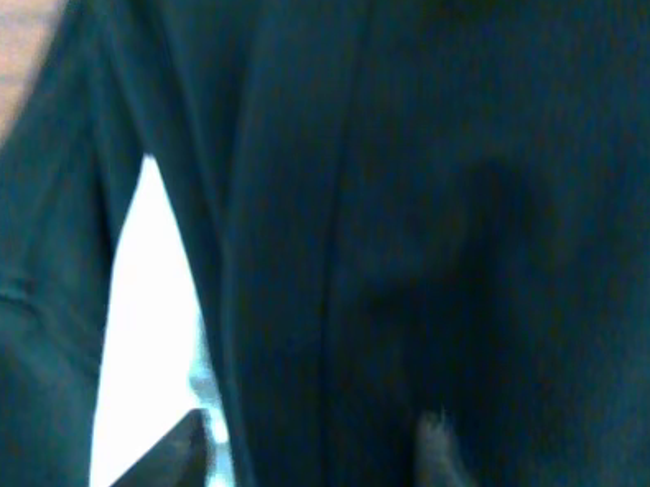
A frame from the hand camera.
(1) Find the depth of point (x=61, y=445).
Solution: Approx. 130mm.
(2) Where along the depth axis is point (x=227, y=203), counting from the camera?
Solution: Approx. 116mm.
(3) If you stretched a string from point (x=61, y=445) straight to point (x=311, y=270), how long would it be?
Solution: Approx. 79mm.
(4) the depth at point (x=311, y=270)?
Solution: Approx. 112mm.
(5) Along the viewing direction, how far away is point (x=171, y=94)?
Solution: Approx. 121mm.
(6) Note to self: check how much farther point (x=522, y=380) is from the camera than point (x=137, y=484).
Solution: Approx. 43mm.
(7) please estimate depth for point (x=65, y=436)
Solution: Approx. 130mm.
